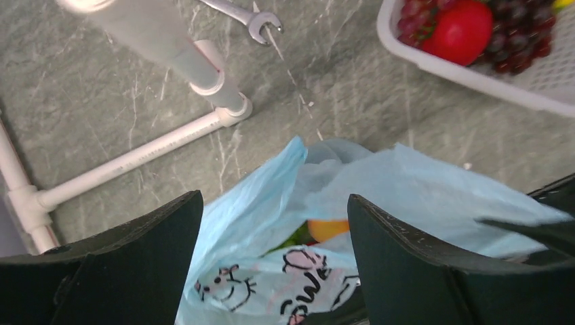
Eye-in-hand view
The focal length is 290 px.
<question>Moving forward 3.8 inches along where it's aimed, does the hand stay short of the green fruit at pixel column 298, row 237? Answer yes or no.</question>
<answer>No.</answer>
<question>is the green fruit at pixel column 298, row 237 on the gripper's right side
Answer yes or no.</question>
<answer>Yes.</answer>
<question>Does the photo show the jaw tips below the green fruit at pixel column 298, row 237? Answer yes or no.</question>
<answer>No.</answer>
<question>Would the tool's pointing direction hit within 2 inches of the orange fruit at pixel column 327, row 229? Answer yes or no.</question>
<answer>No.</answer>
